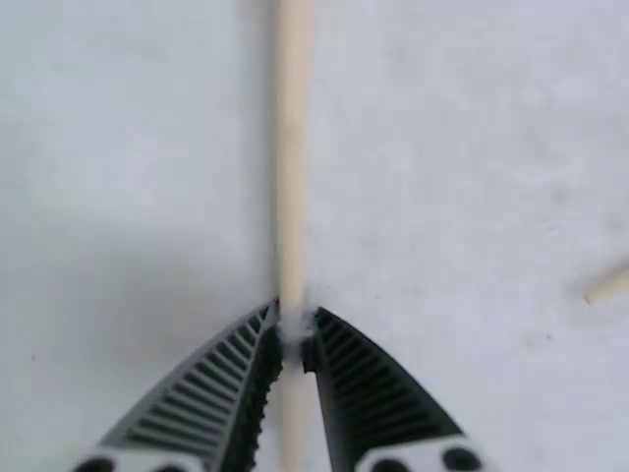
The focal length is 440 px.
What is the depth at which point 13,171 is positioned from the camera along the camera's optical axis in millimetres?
107

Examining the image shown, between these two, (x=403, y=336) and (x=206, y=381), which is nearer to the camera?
(x=206, y=381)

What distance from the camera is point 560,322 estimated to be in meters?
0.135

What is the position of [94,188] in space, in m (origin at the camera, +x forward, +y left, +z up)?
(0.109, 0.054, 0.012)

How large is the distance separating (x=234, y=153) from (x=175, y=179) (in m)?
0.016

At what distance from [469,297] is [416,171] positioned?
0.141 ft

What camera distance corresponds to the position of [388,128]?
0.107m

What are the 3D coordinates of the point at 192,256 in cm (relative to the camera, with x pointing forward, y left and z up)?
(11.9, 3.3, -0.5)

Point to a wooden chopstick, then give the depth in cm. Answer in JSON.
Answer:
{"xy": [292, 147], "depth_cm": 10.7}

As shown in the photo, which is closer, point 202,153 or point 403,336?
point 202,153

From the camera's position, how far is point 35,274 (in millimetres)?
119

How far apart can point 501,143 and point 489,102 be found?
0.011 m

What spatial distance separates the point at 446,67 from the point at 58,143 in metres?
0.091

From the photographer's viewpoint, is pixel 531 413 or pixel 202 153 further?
pixel 531 413

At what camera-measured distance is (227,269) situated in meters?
0.121

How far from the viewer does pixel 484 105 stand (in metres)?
0.105

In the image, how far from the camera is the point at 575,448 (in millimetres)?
159

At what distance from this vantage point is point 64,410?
0.464ft
